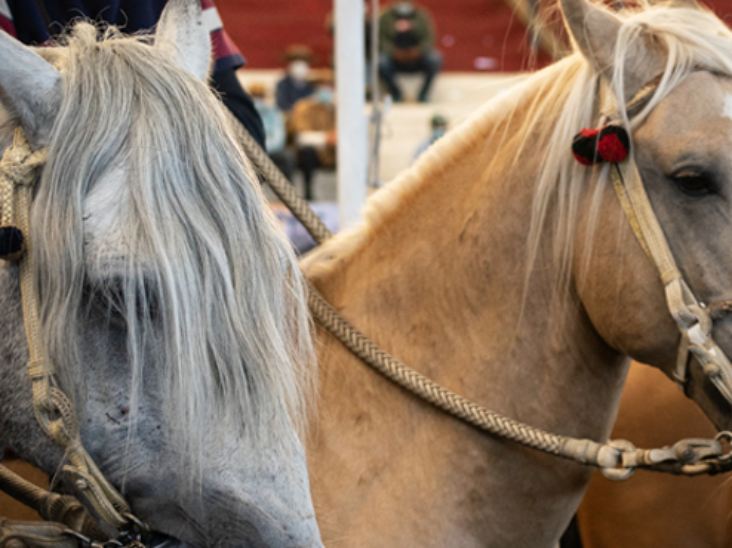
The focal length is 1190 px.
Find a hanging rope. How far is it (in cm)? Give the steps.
Pixel: (460, 406)
Opposite edges: (233, 131), (717, 473)
Apparent span = sqrt((717 - 233)^2 + (473 - 131)^2) = 593 px
Real span: about 73.7 cm
Depth = focal length * real span / apparent span = 1190 * 73.7 / 593 = 147.9 cm
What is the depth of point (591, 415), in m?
1.533
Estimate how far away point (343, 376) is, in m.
1.543
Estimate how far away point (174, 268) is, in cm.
102.4
